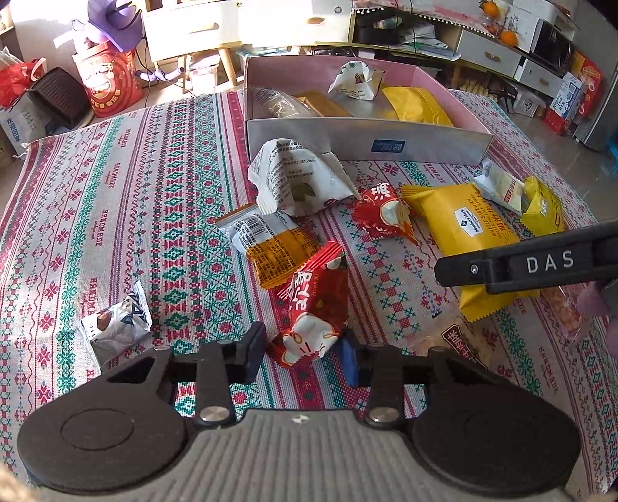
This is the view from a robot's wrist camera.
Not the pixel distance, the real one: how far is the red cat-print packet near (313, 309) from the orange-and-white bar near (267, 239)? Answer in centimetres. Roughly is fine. Close to 6 centimetres.
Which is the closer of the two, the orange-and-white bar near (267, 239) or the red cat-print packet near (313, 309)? I'd say the red cat-print packet.
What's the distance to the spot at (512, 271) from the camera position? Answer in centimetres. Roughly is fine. Looks like 10 centimetres.
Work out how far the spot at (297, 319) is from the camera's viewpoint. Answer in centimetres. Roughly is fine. I'd say 13 centimetres.
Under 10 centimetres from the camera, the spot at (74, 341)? no
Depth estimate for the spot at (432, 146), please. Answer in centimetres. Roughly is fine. Maybe 24 centimetres.
